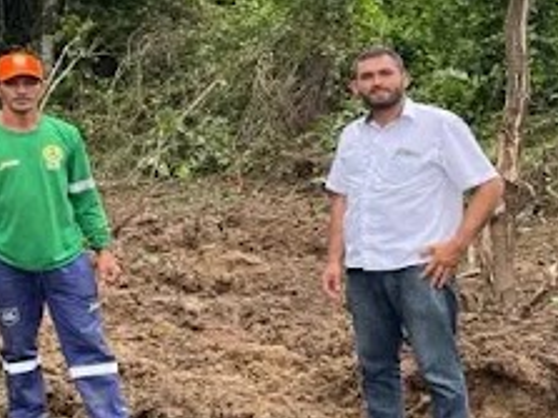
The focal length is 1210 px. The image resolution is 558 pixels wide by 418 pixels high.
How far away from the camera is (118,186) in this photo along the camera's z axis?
512 inches

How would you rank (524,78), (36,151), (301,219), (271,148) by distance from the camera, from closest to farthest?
(36,151)
(524,78)
(301,219)
(271,148)

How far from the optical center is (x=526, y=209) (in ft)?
34.9

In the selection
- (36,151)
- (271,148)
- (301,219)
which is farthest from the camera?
(271,148)

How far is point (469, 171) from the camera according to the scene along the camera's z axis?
4.42 m

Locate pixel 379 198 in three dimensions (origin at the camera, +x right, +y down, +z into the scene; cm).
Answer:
(35, -4, 448)

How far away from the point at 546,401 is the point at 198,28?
11646mm

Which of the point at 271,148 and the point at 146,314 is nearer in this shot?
the point at 146,314

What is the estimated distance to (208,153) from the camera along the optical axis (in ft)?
44.3

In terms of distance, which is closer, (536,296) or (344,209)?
(344,209)

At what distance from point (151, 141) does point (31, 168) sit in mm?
9536

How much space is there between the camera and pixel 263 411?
5.33m

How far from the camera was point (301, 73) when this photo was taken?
14107 mm

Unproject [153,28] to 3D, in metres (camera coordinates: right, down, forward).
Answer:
(-1.72, -2.48, 16.55)

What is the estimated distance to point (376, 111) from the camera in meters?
4.51

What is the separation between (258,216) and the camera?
1095 centimetres

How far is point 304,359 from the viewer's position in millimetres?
6394

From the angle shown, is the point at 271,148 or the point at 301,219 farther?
the point at 271,148

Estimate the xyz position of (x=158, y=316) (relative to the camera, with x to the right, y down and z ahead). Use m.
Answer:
(-0.75, 0.68, 7.58)

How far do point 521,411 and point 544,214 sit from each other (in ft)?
17.9

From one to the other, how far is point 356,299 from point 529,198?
6.27 metres

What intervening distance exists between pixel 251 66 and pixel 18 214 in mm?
10099

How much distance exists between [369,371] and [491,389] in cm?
98
